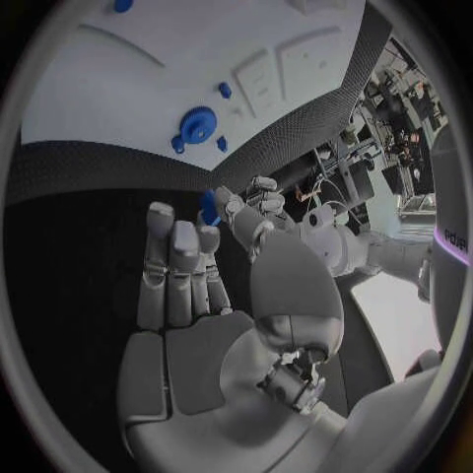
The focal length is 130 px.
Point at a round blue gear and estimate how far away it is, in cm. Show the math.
Pixel: (197, 125)
Edges: (198, 107), (198, 143)
Span in the image = 143 - 107 = 36 px
Actual span: about 4.7 cm
Depth = focal length * actual span / span in the image = 130 * 4.7 / 36 = 17.0 cm
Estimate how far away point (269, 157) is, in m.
0.45
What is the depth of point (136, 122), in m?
0.12
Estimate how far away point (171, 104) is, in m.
0.13
